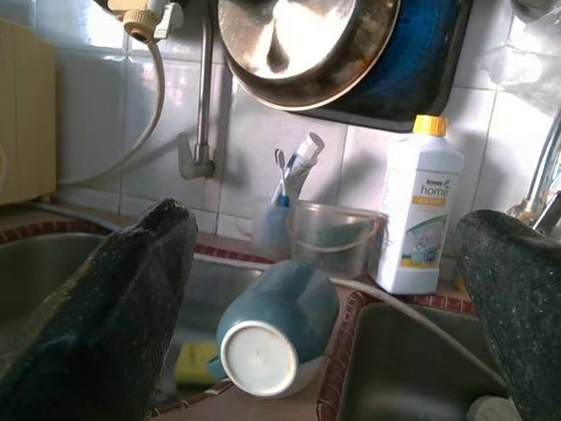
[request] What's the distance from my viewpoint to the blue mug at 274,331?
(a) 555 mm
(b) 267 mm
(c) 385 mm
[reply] b
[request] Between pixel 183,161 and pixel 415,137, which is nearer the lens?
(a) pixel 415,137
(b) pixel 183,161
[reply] a
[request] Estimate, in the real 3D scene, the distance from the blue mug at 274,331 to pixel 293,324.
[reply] 14 mm
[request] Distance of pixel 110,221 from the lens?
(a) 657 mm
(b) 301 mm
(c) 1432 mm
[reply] a
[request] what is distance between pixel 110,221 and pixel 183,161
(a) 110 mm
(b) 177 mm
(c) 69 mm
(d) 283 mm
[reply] b
